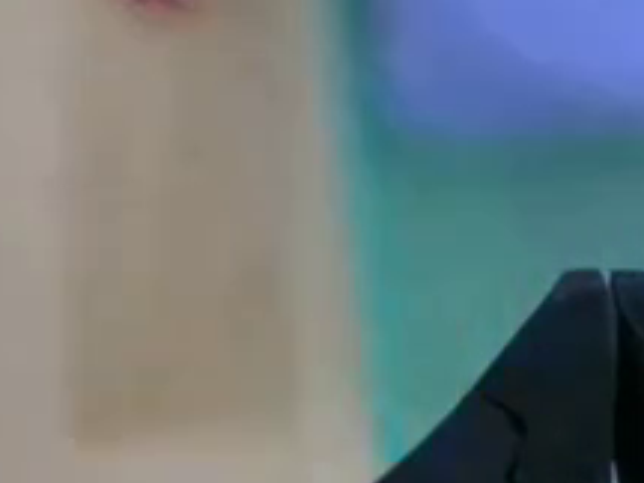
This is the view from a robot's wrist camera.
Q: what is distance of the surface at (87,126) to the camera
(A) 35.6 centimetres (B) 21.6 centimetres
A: B
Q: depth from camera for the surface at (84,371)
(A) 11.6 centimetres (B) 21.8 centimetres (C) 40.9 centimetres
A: B
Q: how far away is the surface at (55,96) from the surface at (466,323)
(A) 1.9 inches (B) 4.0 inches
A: B
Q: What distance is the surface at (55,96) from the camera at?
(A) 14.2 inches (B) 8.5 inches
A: B
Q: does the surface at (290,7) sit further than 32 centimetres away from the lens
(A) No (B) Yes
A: A
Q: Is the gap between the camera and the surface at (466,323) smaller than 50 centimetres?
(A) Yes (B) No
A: A
